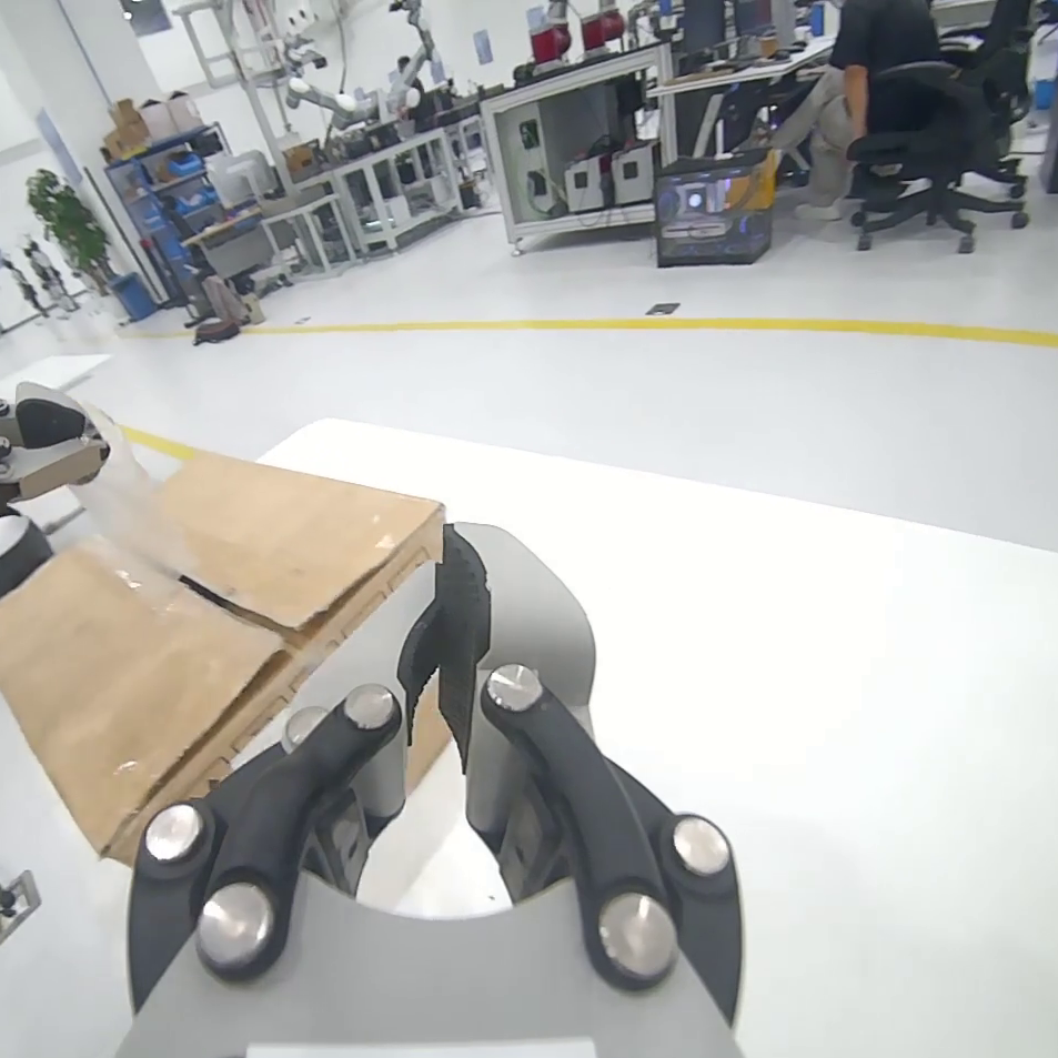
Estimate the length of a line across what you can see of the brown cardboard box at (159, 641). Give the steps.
Physical size ≈ 23.2 cm
Edge pixels: (37, 755), (333, 480)
Size in pixels = √((333 − 37)² + (755 − 480)²) = 404 px
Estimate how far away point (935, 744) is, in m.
0.286
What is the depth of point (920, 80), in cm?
169.7
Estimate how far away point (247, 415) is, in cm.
277.2
